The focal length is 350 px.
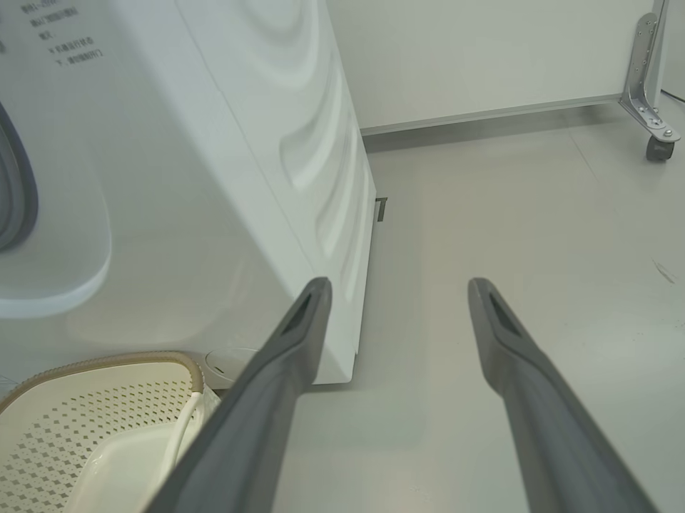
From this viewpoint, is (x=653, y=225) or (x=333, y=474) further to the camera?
(x=653, y=225)

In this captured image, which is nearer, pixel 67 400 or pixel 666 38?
pixel 67 400

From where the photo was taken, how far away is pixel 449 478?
0.329 meters

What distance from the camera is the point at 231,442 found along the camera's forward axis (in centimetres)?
5.8

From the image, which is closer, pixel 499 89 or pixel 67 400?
pixel 67 400

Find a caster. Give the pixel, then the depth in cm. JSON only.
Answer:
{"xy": [659, 147], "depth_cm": 52.4}

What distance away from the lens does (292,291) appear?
0.288 metres

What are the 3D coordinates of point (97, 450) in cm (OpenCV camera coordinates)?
(-29.8, 23.7, 45.1)

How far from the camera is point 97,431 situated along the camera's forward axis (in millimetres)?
450

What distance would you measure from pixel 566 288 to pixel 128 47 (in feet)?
1.622

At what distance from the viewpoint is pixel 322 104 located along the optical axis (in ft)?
1.307

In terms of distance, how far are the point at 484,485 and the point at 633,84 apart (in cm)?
75.1

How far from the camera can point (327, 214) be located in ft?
1.259

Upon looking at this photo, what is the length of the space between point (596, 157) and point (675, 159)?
126 millimetres

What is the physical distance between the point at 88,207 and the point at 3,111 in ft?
0.231

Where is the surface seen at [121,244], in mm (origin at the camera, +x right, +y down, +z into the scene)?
(-151, -8, 258)

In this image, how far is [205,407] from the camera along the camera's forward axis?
337 mm

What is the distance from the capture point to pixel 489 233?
0.541 metres
